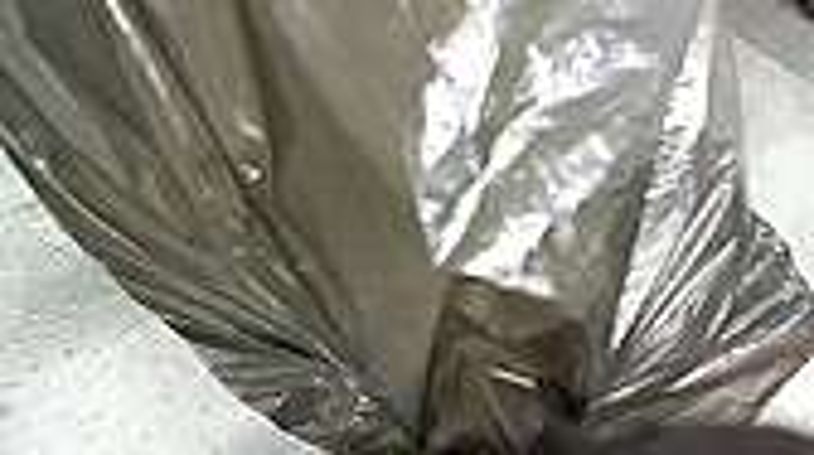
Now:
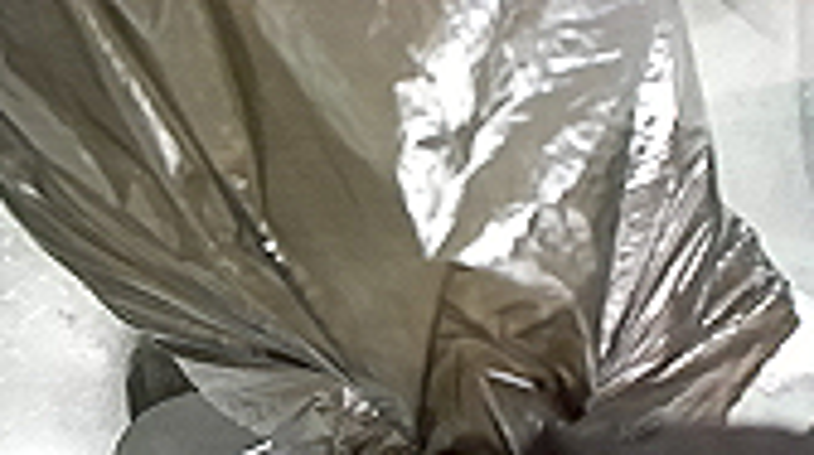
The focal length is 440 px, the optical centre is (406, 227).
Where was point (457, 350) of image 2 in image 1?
moved
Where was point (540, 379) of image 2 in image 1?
moved
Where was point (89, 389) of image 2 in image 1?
out of view
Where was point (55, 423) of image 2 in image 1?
out of view
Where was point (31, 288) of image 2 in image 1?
out of view
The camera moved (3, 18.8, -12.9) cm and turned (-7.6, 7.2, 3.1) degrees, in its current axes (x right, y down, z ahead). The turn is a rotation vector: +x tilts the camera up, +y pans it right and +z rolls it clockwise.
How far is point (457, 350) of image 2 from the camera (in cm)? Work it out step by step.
Same point in image 1: it moved, so can't triangulate
Depth by eye ≈ 13.1 cm
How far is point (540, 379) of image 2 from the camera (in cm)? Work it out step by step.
Same point in image 1: it moved, so can't triangulate
Depth by eye ≈ 13.2 cm
